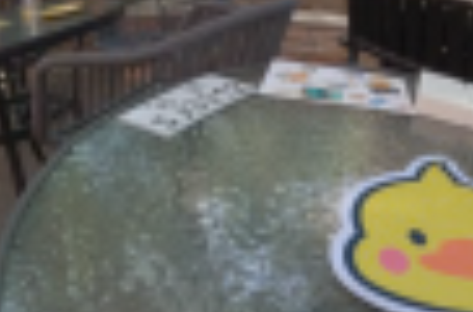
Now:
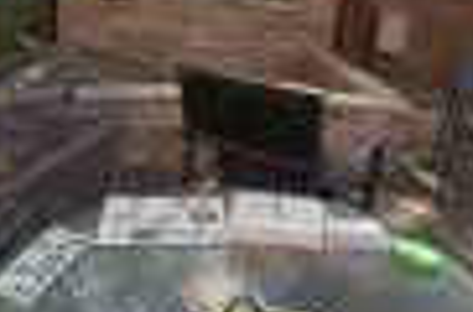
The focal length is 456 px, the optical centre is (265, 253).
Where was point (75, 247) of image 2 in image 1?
[233, 93]
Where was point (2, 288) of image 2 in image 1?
[138, 119]
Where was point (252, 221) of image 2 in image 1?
[442, 96]
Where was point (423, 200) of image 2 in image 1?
out of view
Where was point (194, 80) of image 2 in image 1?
out of view
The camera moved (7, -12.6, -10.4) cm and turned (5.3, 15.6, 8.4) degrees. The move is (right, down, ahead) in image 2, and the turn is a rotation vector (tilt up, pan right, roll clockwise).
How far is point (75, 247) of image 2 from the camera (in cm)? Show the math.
Match in image 1: (233, 93)
Lens distortion: too large to triangulate
Depth ≈ 65.5 cm
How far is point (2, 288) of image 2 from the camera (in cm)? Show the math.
Match in image 1: (138, 119)
Lens distortion: too large to triangulate
Depth ≈ 55.8 cm
